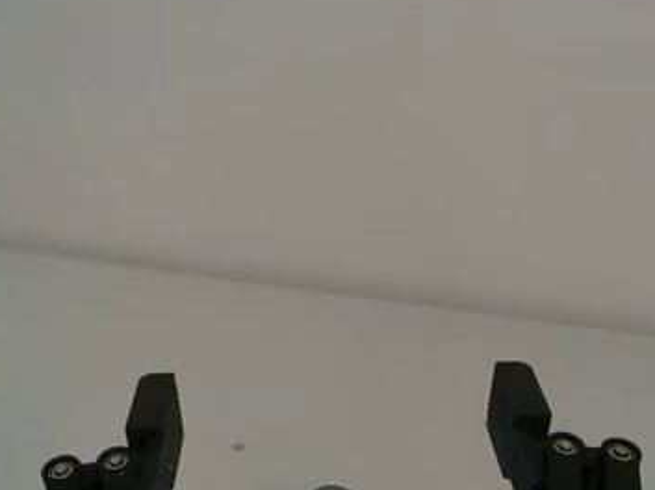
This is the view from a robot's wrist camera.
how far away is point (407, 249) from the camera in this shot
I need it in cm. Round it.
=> Around 44 centimeters.
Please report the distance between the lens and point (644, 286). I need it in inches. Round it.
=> Around 16 inches.
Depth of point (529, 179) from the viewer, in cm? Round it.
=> Around 40 centimeters.
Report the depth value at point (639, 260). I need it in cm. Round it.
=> Around 40 centimeters.
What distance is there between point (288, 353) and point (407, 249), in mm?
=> Around 98 millimeters.
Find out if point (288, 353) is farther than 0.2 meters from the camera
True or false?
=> True.
